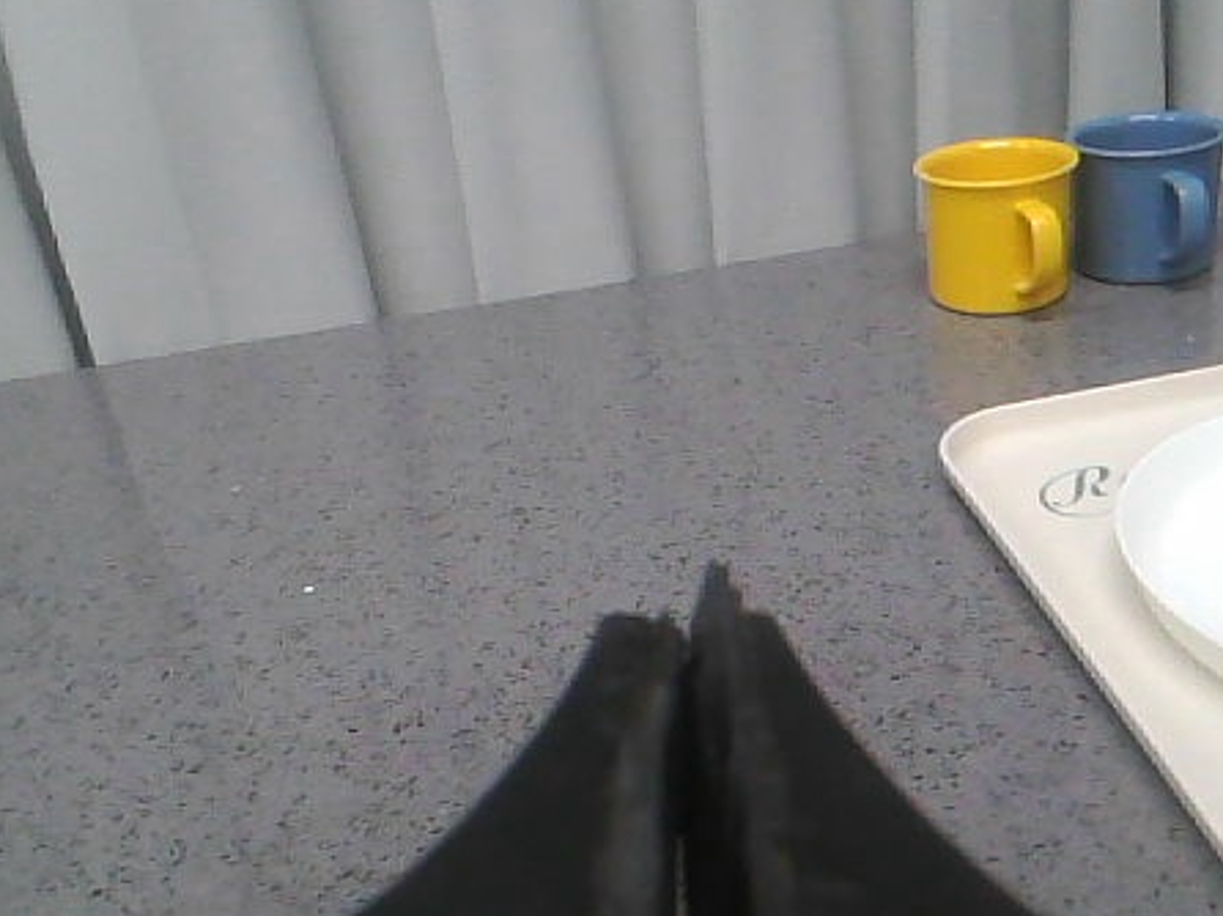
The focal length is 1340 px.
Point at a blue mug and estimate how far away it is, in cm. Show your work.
Pixel: (1150, 165)
Endpoints: (1079, 196), (1216, 196)
Apparent size = 1216 − 1079 = 137 px
Actual size ≈ 6.2 cm
Distance = focal length × actual size ÷ apparent size = 1340 × 6.2 ÷ 137 = 60.6 cm
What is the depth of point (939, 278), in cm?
66.5
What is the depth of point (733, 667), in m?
0.106
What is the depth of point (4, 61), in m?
0.687
